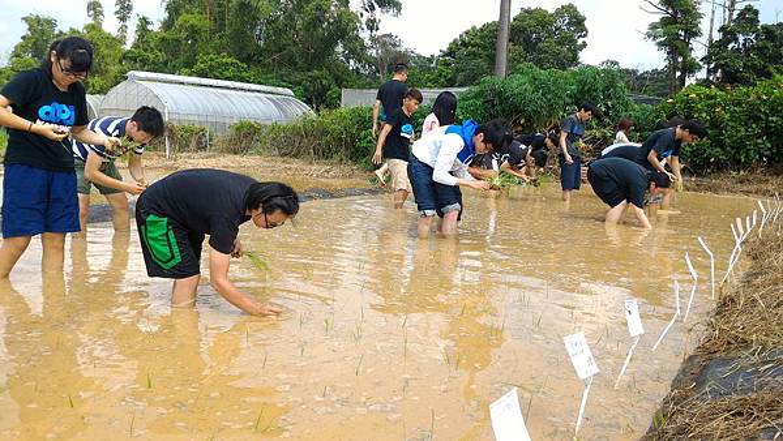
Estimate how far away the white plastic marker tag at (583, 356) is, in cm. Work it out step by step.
Edges: (571, 334), (590, 377)
Physical size ~ 16.3 cm
Size in pixels = sqrt((590 - 571)**2 + (377 - 334)**2) = 47 px
Focal length ~ 690 px
Distance from the camera = focal length * physical size / size in pixels = 690 * 16.3 / 47 = 239.3 cm
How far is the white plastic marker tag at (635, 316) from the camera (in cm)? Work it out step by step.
Edges: (628, 299), (637, 336)
Physical size ~ 16.0 cm
Size in pixels = sqrt((637 - 628)**2 + (336 - 299)**2) = 38 px
Distance from the camera = focal length * physical size / size in pixels = 690 * 16.0 / 38 = 290.5 cm
